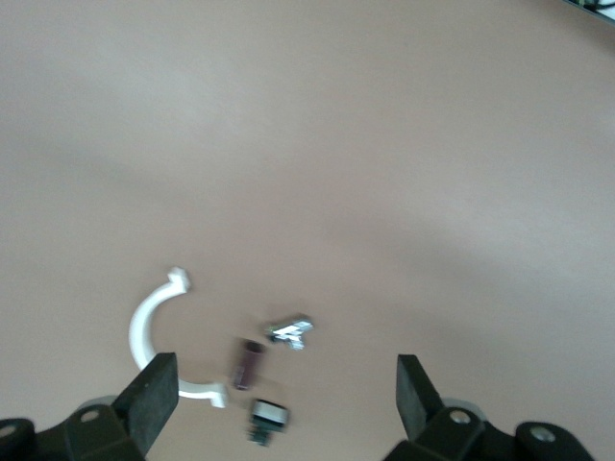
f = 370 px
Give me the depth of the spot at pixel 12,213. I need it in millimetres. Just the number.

488

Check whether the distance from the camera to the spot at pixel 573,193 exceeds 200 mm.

yes

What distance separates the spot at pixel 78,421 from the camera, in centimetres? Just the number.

10.3

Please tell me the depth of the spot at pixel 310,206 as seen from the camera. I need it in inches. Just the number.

19.0

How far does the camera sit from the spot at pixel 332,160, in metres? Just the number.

0.473

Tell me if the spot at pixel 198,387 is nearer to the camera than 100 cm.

yes

